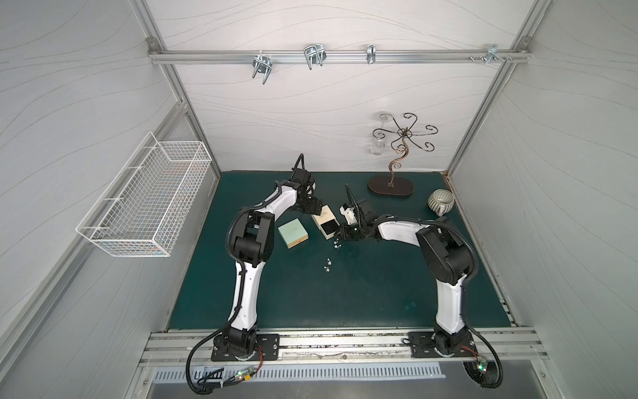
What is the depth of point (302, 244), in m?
0.98
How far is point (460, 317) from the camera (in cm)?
62.0
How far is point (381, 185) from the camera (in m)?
1.18
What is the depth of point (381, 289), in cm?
86.9
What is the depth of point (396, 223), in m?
0.69
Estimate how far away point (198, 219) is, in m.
1.04
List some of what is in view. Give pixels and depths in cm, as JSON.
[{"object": "black metal jewelry stand", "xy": [390, 185], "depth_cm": 116.9}, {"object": "clear glass on stand", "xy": [378, 140], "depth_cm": 105.4}, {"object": "mint green jewelry box", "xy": [293, 232], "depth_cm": 97.7}, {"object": "grey ribbed ceramic ornament", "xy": [441, 200], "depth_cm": 111.1}, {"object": "white wire basket", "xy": [170, 178], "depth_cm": 77.2}, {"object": "aluminium base rail", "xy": [166, 347], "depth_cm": 75.3}]
